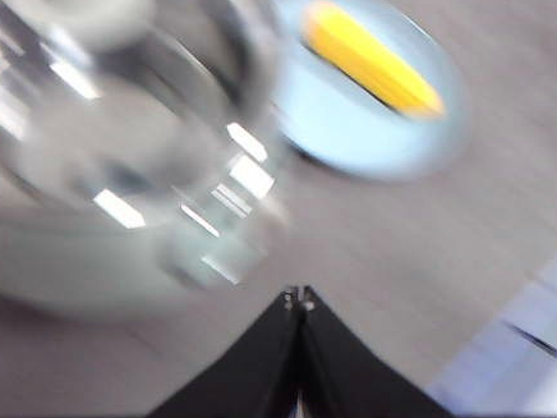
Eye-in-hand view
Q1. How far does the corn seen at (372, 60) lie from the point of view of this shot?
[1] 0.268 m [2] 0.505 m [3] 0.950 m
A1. [2]

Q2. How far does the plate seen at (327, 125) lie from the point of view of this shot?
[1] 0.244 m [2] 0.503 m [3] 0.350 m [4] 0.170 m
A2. [2]

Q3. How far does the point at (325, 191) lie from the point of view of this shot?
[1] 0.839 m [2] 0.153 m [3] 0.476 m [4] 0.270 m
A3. [3]

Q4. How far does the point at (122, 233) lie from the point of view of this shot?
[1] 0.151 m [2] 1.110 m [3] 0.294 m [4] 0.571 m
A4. [3]

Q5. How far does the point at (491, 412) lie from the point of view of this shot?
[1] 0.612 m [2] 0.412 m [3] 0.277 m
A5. [2]

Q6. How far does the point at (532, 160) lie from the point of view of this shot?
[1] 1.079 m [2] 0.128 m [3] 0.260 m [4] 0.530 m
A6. [4]

